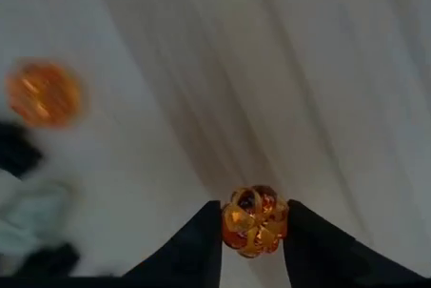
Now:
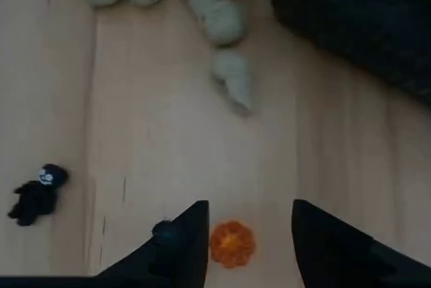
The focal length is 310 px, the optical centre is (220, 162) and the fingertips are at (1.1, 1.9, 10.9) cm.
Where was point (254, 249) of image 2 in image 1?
[75, 107]
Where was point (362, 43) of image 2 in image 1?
out of view
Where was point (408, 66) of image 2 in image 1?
out of view
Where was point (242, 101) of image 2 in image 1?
out of view
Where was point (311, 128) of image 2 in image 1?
out of view
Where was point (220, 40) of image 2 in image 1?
out of view
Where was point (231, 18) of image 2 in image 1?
out of view
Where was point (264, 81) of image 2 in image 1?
out of view
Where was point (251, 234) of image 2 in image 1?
[71, 85]
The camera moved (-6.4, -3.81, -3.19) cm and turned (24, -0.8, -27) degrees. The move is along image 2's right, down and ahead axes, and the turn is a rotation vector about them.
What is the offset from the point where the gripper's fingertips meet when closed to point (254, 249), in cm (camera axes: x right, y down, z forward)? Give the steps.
In image 1: (75, 107)
Lens distortion: small
Without the rotation = (75, 107) rotated by (-24, 0.8, 27) degrees = (94, 176)
Parallax in x = 94 - 254 = -160 px
Pixels from centre = 94 - 220 = -126 px
Depth = (focal length · move right - pixels from centre · move ahead) / parallax = (310 · (-6.4) - (-126) · (-3.19)) / (-160) = (-1984 - 401.94) / (-160) = -2385.94 / (-160) = 14.9 cm
Right of the camera = (x - centre x) · depth / focal length = (254 - 220) · 14.9 / 310 = 1.6 cm
Down from the camera = (y - centre y) · depth / focal length = (249 - 162) · 14.9 / 310 = 4.2 cm
Offset = (right, down, depth) - fingertips = (1.6, 4.2, 14.9) - (1.1, 1.9, 10.9) = (0.5, 2.3, 4.0) cm
Between the fingers? no
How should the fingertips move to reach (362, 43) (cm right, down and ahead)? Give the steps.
In image 1: out of view, so can't triangulate
Depth by eye ≈ 14.1 cm
Right of the camera = (x - centre x) · depth / focal length = (362 - 220) · 14.1 / 310 = 6.5 cm
Down from the camera = (y - centre y) · depth / focal length = (43 - 162) · 14.1 / 310 = -5.4 cm
Offset = (right, down, depth) - fingertips = (6.5, -5.4, 14.1) - (1.1, 1.9, 10.9) = (5.4, -7.3, 3.2) cm
Between the fingers? no
